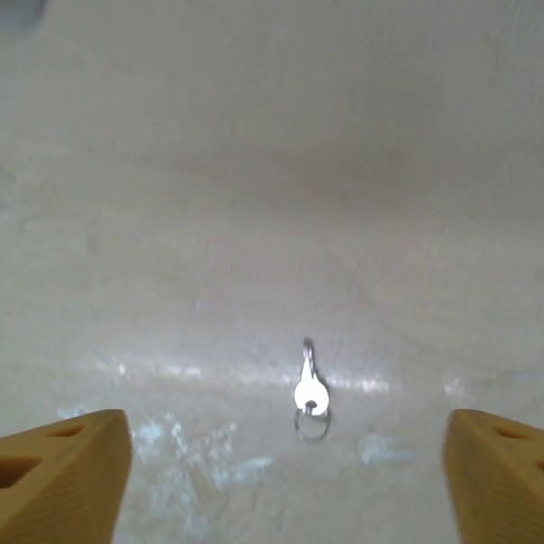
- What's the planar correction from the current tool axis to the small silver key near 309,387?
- Right by 9 mm; down by 52 mm.
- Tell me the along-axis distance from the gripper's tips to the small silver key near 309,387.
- ~72 mm.
